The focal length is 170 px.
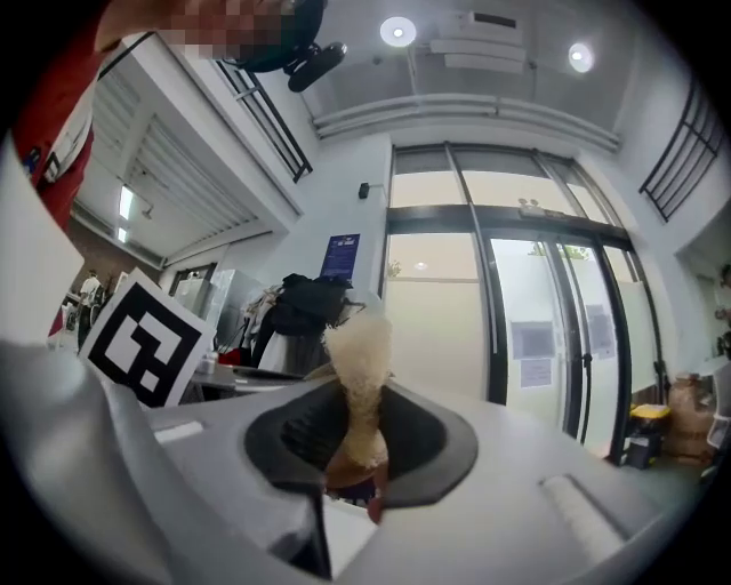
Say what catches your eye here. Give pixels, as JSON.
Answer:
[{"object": "pale yellow sponge", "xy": [359, 350]}]

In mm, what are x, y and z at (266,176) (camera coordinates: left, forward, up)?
(1023, 1391, 1174)

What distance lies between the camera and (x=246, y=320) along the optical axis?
119.0 cm

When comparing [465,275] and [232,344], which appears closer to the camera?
[232,344]

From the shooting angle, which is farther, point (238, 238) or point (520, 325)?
point (238, 238)

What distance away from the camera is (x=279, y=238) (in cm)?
183.5

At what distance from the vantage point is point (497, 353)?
1.084m

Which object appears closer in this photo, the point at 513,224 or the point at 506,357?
the point at 506,357

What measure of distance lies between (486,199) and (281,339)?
2490mm

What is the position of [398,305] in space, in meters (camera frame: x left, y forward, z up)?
(-0.270, 1.517, -0.118)

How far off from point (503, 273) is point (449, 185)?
4.561 ft

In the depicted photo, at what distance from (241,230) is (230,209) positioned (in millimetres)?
341

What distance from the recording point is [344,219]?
1.607 meters

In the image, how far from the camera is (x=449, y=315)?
1.362 m

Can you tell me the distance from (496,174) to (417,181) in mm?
1194

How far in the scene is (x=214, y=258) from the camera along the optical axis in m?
2.178

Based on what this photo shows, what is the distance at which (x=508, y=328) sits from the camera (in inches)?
45.43

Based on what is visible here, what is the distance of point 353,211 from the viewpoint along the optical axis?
1622 millimetres
